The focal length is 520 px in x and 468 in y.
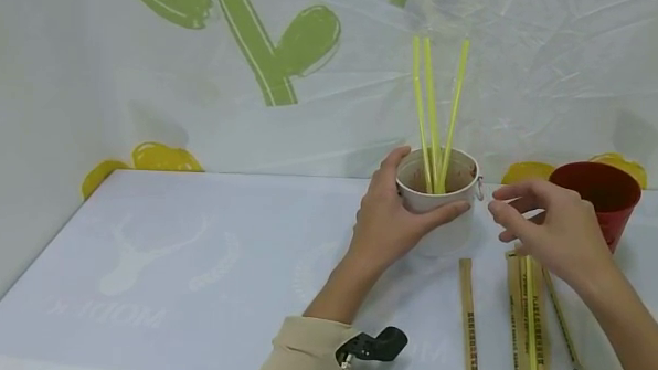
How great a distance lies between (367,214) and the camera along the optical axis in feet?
1.795

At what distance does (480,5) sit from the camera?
1.835 feet

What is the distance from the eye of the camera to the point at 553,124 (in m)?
0.628

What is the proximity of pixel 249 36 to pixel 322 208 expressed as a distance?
0.797 ft

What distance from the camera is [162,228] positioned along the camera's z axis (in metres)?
0.712

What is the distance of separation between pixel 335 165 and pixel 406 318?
10.93 inches

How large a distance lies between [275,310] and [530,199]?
0.304 meters

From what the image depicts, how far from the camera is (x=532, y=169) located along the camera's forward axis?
0.668 metres

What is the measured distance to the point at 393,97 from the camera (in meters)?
0.655

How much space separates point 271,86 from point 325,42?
9.6cm

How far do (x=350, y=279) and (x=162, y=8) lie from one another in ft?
1.321

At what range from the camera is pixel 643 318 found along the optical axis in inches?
13.81

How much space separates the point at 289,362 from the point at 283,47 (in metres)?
0.399

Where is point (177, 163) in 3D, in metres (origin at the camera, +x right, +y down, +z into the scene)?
(-0.204, -0.032, 0.793)

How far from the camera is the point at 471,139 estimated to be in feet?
2.175

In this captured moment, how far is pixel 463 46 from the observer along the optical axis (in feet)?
1.826

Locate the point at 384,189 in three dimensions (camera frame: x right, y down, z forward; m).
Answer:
(0.058, 0.005, 0.548)

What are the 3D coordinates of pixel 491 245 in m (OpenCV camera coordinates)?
(0.192, 0.080, 0.593)
